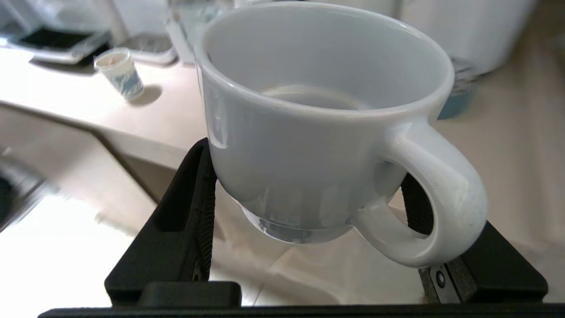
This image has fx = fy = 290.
Input: So how far away from us is point [541, 208] in this picture, in cm?
Output: 34.6 cm
Input: For this image, determine the depth of point [100, 134]. Report lengths in cm.
Output: 65.3 cm
Input: how far away is point [69, 262] from the paper cup at [119, 73]
Report lengths in cm.
Output: 120.8 cm
